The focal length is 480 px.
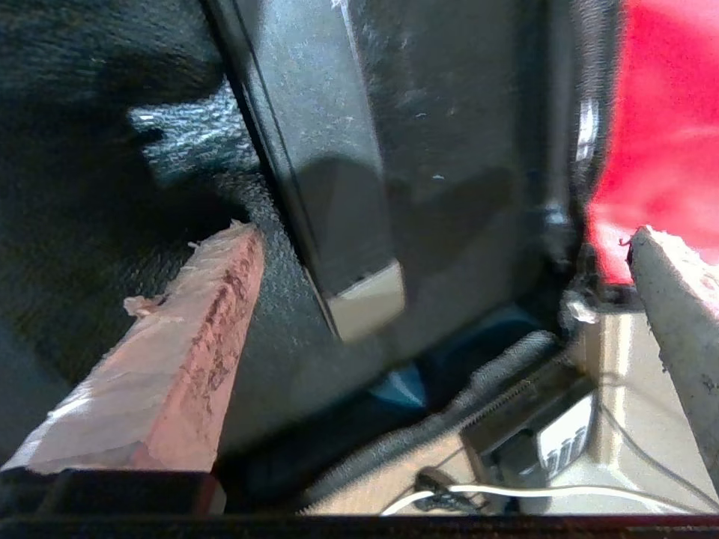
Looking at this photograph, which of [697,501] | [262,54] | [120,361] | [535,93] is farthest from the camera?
[697,501]

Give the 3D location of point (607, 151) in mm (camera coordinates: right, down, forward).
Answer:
(100, -47, 184)

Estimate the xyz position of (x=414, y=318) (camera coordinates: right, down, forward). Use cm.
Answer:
(2.3, 2.0, 19.7)

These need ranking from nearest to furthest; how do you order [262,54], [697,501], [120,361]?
[120,361] → [262,54] → [697,501]

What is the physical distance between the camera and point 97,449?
0.068 m

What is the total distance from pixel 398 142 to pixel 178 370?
0.105 meters

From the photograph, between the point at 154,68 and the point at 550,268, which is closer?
the point at 154,68

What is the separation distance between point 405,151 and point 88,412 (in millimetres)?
118

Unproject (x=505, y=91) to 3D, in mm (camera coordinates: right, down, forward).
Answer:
(51, -62, 163)

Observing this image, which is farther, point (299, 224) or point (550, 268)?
point (550, 268)

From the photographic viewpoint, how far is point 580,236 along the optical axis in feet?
0.655

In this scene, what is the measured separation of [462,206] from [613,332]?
0.352 m

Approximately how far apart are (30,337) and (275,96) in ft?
0.316

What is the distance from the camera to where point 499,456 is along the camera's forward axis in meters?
0.523

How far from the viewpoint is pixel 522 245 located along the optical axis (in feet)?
0.661

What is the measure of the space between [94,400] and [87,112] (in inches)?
3.01

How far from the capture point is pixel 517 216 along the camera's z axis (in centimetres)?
19.3

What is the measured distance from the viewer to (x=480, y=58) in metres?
0.154

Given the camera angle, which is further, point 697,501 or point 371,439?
point 697,501

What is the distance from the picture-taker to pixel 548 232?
204 mm

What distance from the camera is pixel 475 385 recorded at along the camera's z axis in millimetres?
193

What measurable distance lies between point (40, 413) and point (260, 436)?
7.3 cm

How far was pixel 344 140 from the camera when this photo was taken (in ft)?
0.452
